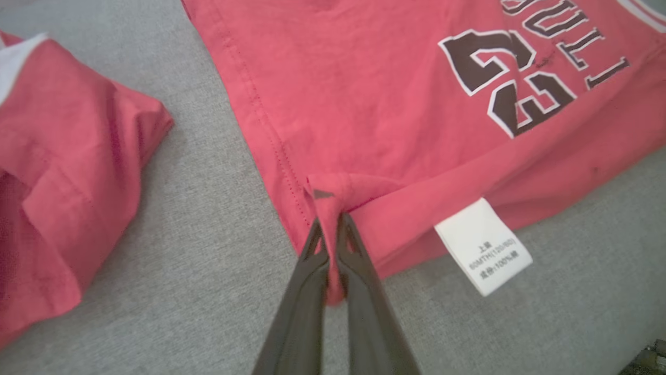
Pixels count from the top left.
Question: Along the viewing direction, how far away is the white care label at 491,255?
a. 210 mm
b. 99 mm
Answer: b

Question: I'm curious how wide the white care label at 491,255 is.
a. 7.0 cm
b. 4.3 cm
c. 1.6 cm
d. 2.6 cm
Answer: d

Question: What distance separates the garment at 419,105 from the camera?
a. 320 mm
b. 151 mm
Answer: b

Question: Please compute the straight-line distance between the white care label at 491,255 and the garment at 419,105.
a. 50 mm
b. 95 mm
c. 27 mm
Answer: b

